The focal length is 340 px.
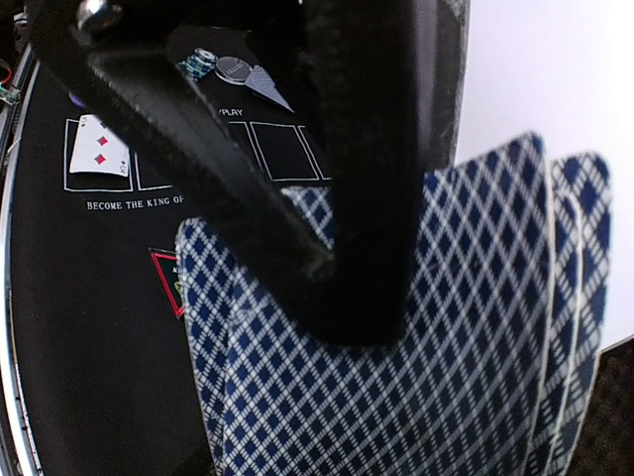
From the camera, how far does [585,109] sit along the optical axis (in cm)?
42.2

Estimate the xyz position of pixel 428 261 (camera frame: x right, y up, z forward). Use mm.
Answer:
(15, -3, 45)

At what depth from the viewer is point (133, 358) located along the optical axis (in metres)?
0.227

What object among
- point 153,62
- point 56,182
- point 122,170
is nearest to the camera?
point 153,62

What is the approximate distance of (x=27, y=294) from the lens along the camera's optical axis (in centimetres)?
19.1

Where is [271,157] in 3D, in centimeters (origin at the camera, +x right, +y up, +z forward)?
(-5.8, 9.8, 41.0)

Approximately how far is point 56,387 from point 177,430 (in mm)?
99

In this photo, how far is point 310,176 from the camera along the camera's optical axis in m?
0.428

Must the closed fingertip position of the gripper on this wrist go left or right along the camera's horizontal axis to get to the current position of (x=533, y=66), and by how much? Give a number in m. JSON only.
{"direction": "right", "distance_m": 0.396}

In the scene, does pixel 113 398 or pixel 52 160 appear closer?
pixel 113 398

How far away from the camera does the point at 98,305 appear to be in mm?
227

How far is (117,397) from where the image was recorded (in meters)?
0.204

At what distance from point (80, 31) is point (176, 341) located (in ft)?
0.856

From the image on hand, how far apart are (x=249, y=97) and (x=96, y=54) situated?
1.456 feet

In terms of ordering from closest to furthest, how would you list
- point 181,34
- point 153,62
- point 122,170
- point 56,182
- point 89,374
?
point 153,62 → point 89,374 → point 56,182 → point 122,170 → point 181,34

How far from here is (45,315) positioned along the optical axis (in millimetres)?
193

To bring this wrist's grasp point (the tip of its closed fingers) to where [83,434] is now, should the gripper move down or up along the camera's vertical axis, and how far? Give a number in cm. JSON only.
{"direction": "down", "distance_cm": 8.9}

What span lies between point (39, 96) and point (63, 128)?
62 millimetres

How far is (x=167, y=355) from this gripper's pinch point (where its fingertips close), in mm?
200

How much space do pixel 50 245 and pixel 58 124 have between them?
14.1 centimetres

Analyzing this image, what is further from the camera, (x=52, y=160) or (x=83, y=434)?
(x=52, y=160)

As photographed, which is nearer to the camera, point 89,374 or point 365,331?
point 365,331

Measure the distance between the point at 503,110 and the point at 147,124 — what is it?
0.672 meters

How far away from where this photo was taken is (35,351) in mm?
177

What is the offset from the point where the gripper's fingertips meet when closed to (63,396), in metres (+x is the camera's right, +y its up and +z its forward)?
(-0.185, -0.063, 0.083)

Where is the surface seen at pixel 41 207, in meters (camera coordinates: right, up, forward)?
(-0.242, 0.025, 0.225)

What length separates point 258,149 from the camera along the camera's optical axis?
1.327 feet
